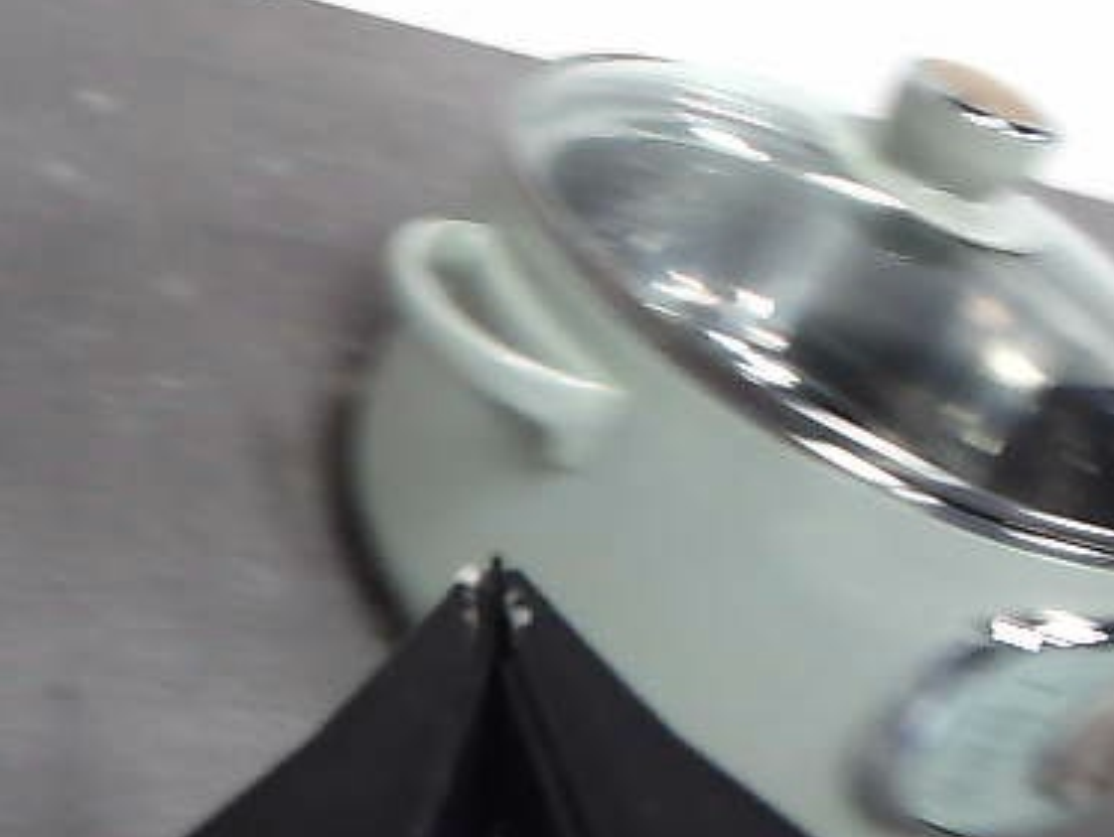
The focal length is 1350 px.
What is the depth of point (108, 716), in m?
0.334
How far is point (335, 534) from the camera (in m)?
0.420
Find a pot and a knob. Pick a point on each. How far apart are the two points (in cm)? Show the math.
Pot: pixel (892, 489), depth ≈ 28.4 cm
Knob: pixel (963, 132), depth ≈ 34.8 cm
Difference in the image plane ≈ 9.3 cm
Depth difference = 34.8 - 28.4 = 6.4 cm
Straight-line distance = √(difference in the image plane² + depth difference²) = √(9.3² + 6.4²) = 11.3 cm
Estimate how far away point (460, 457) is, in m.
0.348
